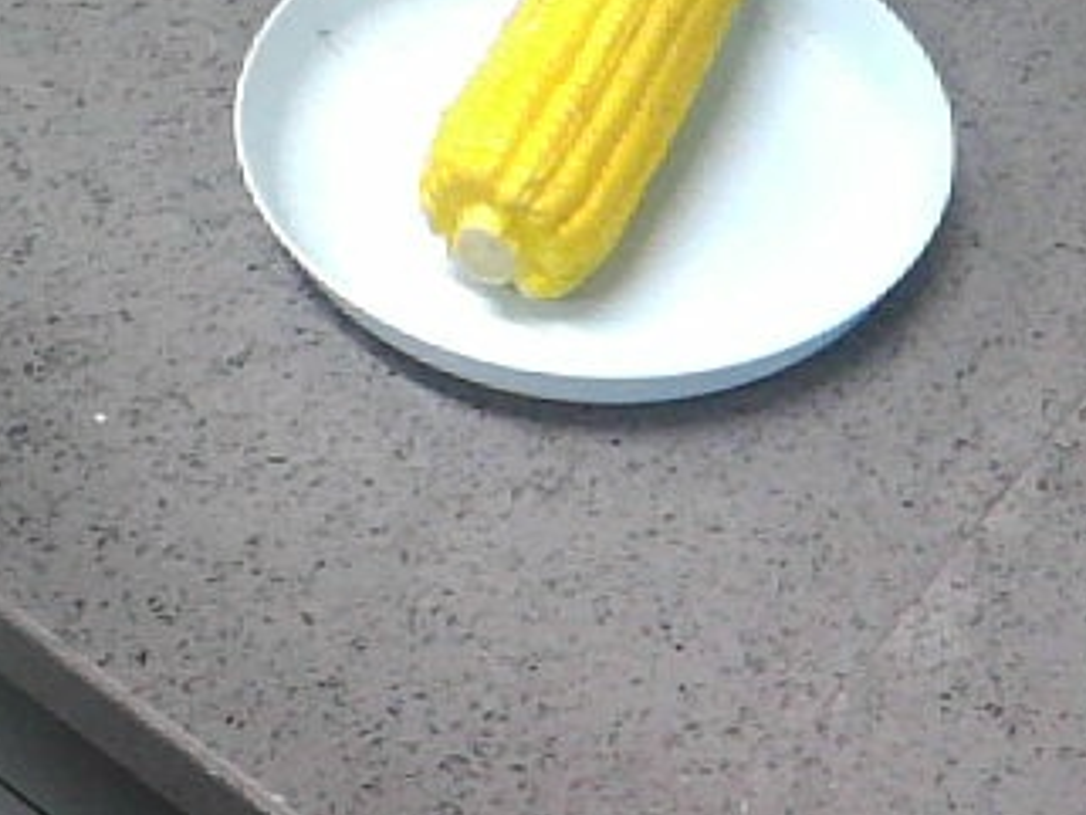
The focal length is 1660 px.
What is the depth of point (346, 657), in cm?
35.6
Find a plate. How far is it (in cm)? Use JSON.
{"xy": [793, 204], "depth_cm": 44.0}
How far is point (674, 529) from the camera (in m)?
0.38
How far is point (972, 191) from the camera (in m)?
0.45
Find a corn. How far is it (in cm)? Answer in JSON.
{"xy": [546, 157], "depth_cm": 38.1}
